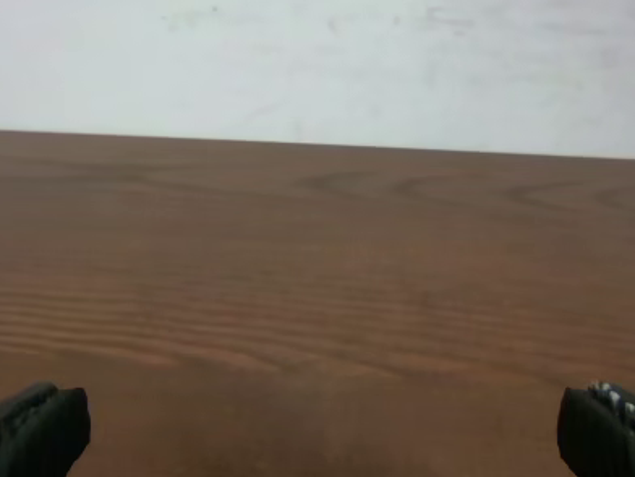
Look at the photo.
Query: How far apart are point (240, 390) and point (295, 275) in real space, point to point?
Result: 11.6 cm.
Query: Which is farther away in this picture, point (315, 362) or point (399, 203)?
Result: Point (399, 203).
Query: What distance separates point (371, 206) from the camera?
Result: 49.9 cm.
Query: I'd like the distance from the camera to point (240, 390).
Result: 31.2 cm.
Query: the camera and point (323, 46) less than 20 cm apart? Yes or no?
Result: No.
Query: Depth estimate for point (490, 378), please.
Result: 32.2 cm.
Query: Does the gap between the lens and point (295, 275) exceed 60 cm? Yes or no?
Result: No.
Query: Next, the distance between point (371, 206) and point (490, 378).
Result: 21.8 cm.
